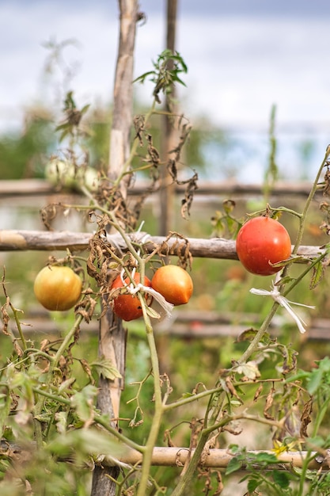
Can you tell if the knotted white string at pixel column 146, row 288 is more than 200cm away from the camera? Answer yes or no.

No.

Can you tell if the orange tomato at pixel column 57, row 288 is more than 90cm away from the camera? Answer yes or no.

Yes.

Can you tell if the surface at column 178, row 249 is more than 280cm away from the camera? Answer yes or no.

No.

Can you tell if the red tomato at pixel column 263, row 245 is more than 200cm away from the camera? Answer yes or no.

No.

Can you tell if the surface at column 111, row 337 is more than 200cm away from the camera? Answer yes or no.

No.

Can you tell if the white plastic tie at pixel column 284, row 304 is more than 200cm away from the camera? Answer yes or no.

No.

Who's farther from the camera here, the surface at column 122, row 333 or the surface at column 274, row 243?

The surface at column 122, row 333.

